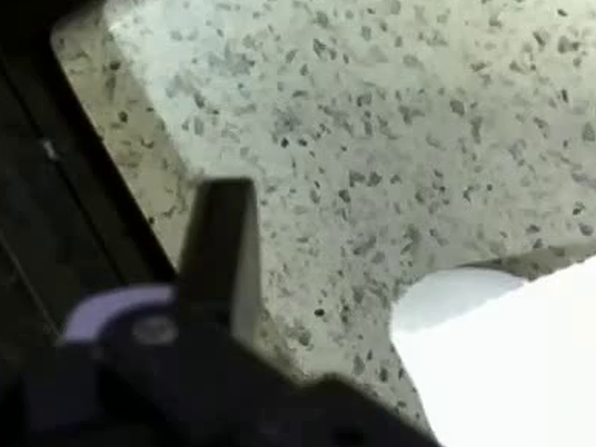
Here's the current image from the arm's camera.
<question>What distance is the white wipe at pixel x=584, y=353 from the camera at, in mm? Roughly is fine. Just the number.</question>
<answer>194</answer>
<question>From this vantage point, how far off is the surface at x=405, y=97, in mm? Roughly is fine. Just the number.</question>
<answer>301</answer>
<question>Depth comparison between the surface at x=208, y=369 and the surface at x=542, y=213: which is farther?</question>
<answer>surface at x=542, y=213</answer>
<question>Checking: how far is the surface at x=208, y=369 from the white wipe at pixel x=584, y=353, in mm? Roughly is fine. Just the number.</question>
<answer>103</answer>
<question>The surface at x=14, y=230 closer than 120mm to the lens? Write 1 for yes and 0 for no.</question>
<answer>0</answer>
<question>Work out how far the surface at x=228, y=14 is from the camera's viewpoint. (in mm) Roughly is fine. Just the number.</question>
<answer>307</answer>
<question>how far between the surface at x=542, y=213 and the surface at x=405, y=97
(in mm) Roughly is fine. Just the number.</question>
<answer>48</answer>
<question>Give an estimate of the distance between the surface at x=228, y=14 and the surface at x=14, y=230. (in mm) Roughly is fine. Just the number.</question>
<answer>81</answer>
